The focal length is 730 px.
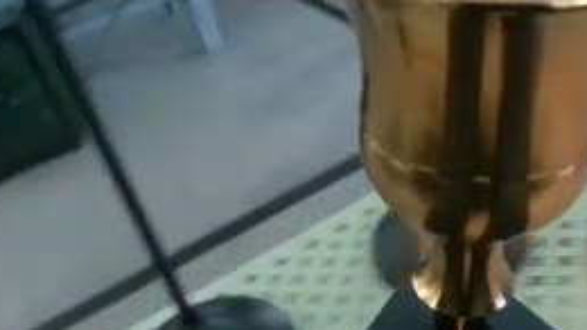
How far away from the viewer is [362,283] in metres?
0.32

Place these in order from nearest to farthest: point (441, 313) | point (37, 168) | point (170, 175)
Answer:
point (441, 313), point (170, 175), point (37, 168)

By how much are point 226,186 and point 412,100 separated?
7.222 ft

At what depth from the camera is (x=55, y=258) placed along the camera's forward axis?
2.19 metres

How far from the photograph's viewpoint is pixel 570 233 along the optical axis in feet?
1.04

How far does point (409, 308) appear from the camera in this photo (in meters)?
0.09

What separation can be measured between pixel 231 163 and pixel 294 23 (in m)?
1.02

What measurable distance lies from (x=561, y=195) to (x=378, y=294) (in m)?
0.24

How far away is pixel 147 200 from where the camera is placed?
2.31 m

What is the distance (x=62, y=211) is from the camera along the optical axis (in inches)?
94.24

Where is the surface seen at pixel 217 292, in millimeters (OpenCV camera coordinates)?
(-34, 59, 340)

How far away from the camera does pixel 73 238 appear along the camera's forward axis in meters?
2.25

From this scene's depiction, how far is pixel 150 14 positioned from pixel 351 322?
11.213ft

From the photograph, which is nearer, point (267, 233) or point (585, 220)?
point (585, 220)

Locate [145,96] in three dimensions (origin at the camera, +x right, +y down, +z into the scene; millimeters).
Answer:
(-561, -263, 2941)

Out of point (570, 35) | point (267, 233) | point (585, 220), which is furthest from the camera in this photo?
point (267, 233)

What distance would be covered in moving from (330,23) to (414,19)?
3.07 m

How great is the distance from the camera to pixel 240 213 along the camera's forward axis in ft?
6.96

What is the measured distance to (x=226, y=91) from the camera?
2.81 meters

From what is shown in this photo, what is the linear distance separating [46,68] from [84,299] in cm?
96.2

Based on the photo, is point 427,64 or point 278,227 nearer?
point 427,64

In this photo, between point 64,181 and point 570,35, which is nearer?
point 570,35

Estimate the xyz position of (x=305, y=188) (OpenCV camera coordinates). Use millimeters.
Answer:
(42, 71, 2142)
